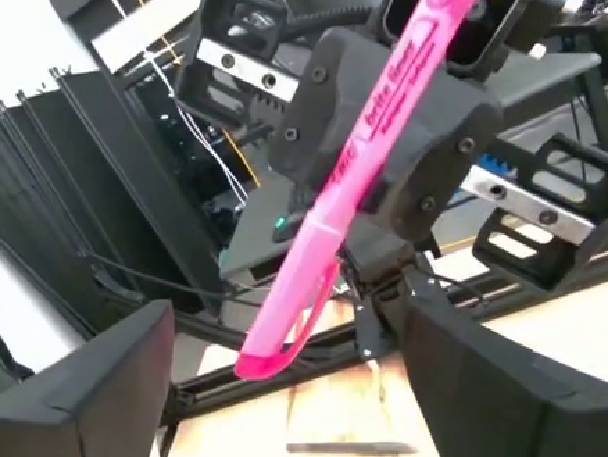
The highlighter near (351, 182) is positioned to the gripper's right.
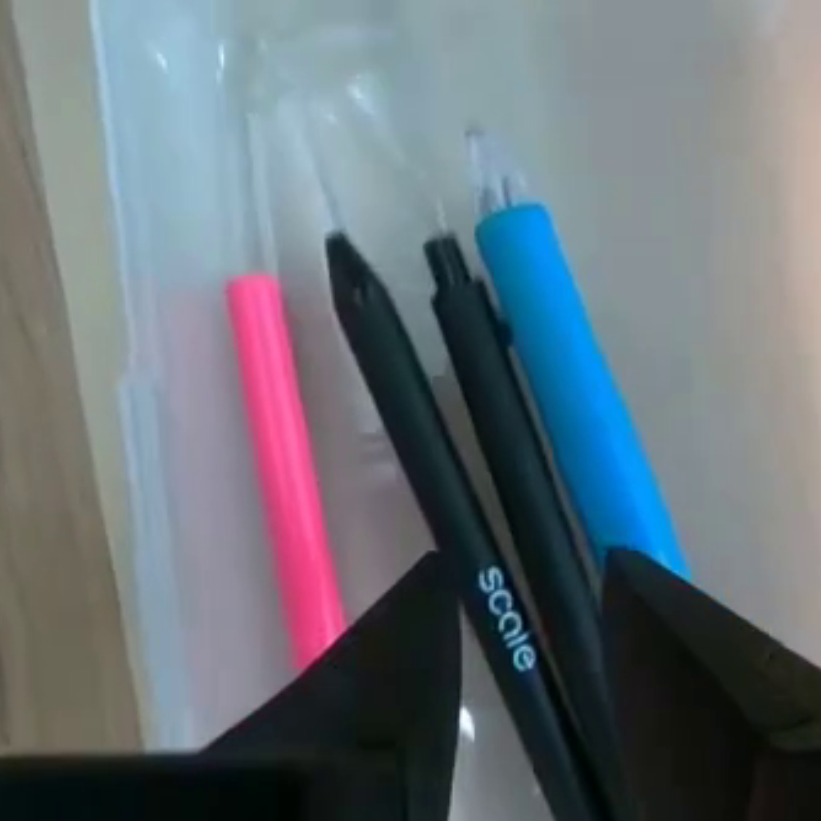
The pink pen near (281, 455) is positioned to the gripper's left.
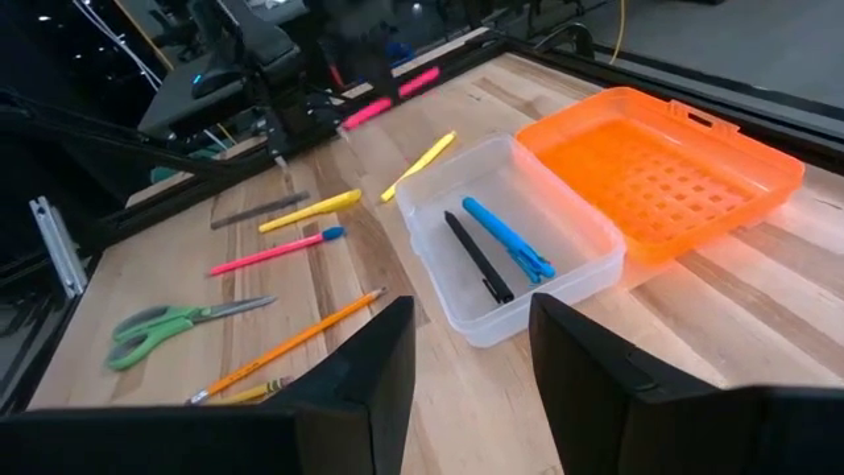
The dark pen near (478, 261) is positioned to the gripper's right.
